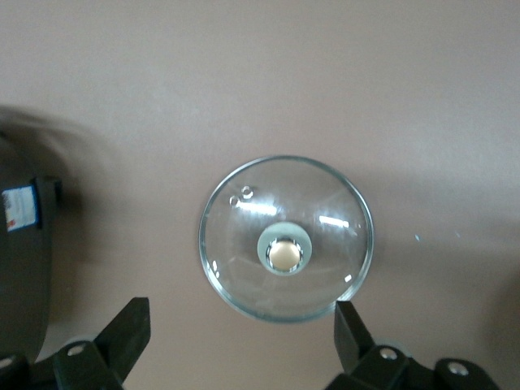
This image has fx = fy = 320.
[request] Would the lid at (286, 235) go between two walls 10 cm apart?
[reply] nope
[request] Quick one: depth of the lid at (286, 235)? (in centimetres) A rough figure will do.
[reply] 39
